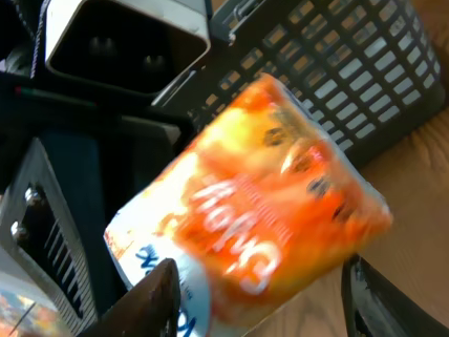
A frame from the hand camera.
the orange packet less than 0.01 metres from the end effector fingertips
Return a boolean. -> False
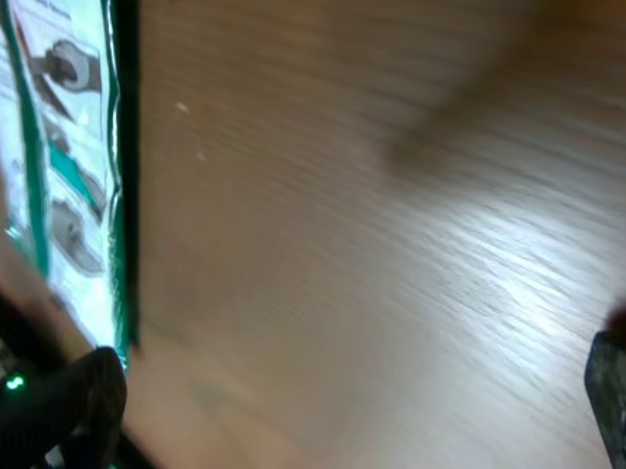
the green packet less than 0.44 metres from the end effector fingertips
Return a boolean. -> True
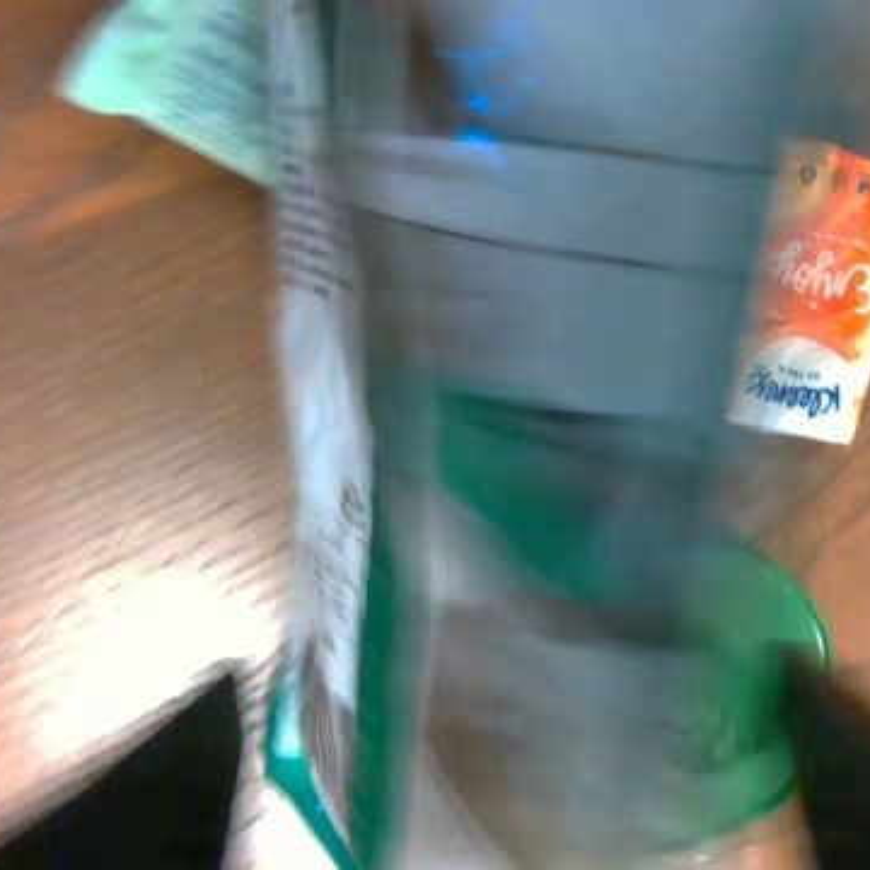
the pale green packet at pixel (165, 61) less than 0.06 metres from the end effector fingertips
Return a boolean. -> False
